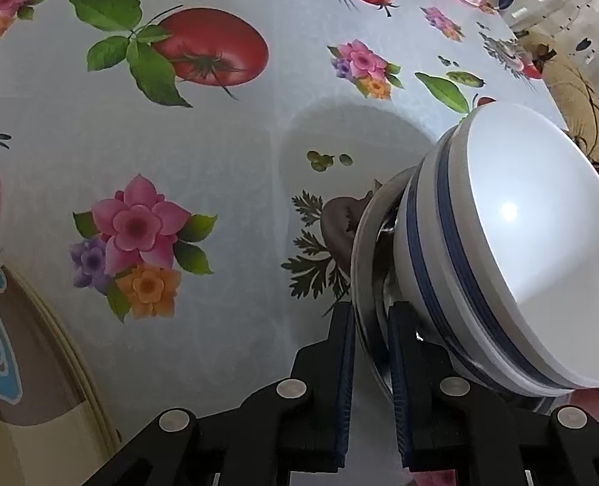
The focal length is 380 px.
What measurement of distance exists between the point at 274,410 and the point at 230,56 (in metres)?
0.183

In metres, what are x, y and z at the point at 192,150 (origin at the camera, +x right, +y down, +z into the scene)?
(-0.049, -0.040, 0.163)

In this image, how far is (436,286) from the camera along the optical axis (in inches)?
3.96

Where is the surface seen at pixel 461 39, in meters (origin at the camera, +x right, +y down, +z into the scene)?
(0.160, -0.210, 0.325)

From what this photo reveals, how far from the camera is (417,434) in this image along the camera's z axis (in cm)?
6.8

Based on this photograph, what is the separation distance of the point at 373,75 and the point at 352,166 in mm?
84

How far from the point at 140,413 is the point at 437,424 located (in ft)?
0.330

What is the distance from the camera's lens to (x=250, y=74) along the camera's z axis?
0.193 m

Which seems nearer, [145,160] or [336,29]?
[145,160]

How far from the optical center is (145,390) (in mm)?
122

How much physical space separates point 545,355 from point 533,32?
2.470 ft

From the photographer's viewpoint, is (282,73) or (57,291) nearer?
(57,291)

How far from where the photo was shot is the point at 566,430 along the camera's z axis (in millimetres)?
56

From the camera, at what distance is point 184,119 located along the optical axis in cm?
16.7

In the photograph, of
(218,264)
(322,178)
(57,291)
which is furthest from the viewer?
(322,178)

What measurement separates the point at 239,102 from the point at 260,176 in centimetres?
4.4

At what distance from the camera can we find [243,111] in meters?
0.182

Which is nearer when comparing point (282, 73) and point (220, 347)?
point (220, 347)

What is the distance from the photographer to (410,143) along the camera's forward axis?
223mm

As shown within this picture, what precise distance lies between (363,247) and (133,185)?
96mm

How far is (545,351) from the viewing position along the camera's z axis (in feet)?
0.272

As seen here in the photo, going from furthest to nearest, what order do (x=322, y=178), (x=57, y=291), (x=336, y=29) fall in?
1. (x=336, y=29)
2. (x=322, y=178)
3. (x=57, y=291)

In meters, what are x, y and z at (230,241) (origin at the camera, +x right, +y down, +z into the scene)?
(-0.028, -0.001, 0.156)
